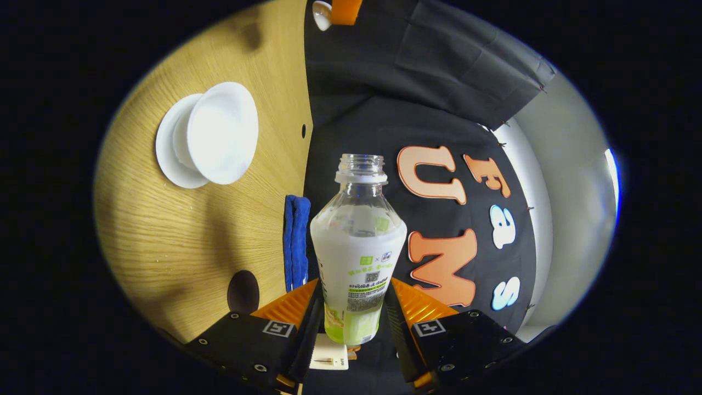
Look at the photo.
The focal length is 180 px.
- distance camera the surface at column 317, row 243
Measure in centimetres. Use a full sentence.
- Relative to the camera, the surface at column 317, row 243 sits at a depth of 9.1 cm.
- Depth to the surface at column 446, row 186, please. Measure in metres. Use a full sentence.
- The surface at column 446, row 186 lies at roughly 0.716 m from the camera.
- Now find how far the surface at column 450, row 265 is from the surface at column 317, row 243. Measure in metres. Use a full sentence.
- A straight line from the surface at column 317, row 243 to the surface at column 450, row 265 would be 0.661 m long.
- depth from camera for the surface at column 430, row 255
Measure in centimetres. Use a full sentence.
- Looking through the camera, the surface at column 430, row 255 is about 57.0 cm away.
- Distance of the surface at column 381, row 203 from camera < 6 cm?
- No.
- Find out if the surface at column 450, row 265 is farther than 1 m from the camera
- No.
